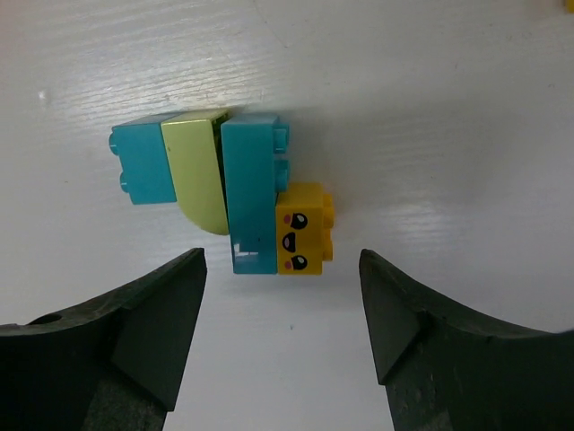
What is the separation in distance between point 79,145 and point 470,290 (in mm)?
211

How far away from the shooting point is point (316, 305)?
0.638ft

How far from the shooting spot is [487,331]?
0.214 ft

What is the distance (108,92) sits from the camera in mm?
157

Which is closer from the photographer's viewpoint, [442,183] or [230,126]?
[230,126]

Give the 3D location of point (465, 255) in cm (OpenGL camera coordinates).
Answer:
(8.8, -2.2, -17.9)

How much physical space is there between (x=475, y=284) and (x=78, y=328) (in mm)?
182

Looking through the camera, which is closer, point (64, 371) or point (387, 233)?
point (64, 371)

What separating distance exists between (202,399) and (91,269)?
0.109m

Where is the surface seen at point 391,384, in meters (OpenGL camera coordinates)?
(0.027, -0.049, -0.099)

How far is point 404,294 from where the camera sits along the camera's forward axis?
0.309ft

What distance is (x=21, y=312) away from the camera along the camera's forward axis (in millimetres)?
206

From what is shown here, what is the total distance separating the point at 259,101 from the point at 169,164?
0.049 m

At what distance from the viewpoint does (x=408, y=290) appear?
0.098 meters

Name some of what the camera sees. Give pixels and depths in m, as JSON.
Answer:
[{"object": "white table", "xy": [448, 108], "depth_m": 0.153}]

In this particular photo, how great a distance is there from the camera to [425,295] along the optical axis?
0.093 m

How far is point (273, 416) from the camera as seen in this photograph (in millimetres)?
230

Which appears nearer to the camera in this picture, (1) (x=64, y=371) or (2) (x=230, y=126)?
(1) (x=64, y=371)
